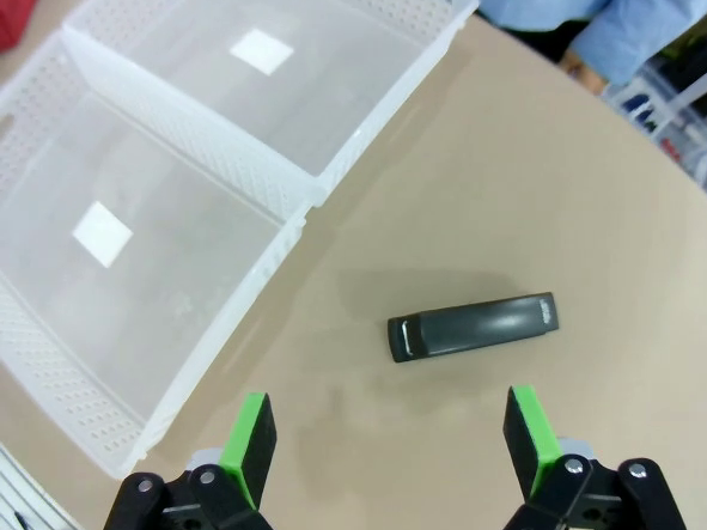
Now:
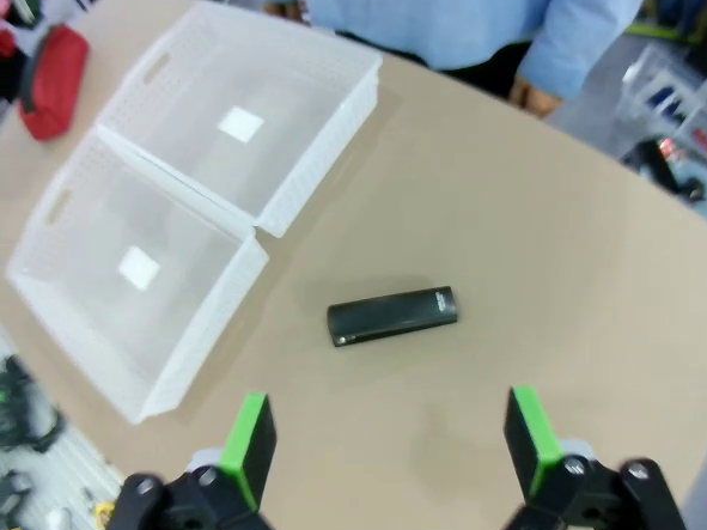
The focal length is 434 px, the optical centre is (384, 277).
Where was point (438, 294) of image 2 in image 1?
[542, 303]
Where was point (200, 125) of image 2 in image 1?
[203, 46]
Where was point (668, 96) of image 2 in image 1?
[642, 103]
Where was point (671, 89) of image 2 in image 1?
[646, 97]
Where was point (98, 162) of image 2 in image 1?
[58, 80]
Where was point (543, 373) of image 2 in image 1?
[622, 392]
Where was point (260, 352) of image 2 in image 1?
[287, 364]
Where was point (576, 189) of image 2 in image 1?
[650, 192]
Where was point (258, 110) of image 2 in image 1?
[287, 35]
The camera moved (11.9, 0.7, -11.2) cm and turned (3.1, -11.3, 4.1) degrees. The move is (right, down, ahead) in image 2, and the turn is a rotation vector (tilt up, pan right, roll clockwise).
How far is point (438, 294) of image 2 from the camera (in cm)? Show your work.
In image 1: (542, 303)
Lens distortion: too large to triangulate
Depth ≈ 37.4 cm
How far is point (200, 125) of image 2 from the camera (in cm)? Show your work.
In image 1: (203, 46)
Lens distortion: too large to triangulate
Depth ≈ 48.8 cm
